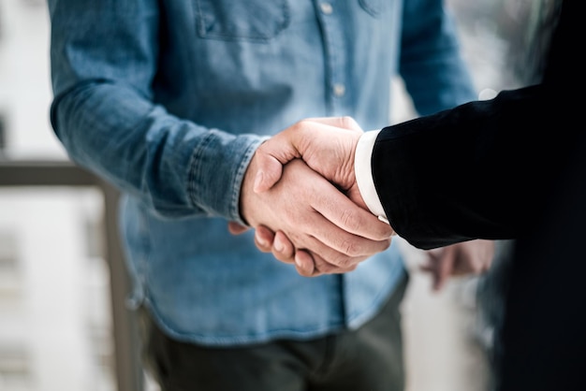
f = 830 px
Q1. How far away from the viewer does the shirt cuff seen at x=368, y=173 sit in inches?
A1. 27.9

